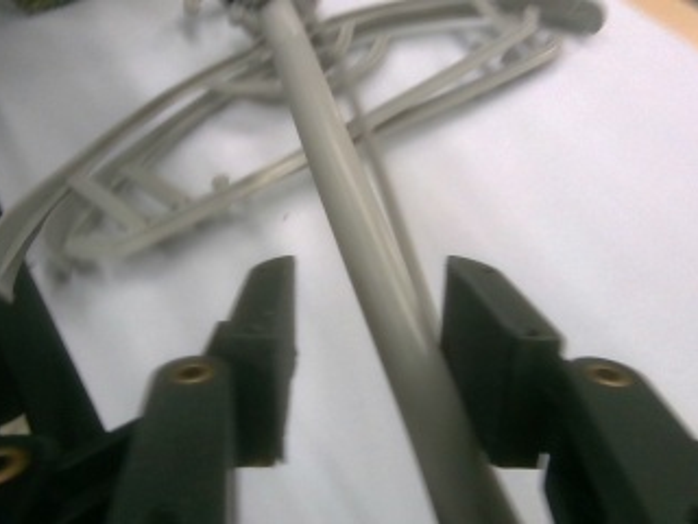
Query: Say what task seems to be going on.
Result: Gripping or picking something up
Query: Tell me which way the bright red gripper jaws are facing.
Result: The gripper jaws are not bright red; they are dark grey or black, and they point away from the camera.
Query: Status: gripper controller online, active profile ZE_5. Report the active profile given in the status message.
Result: The active profile is ZE_5.
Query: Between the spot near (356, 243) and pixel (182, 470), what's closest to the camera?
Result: pixel (182, 470)
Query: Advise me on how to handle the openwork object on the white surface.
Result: Gently, avoiding bending its thin parts
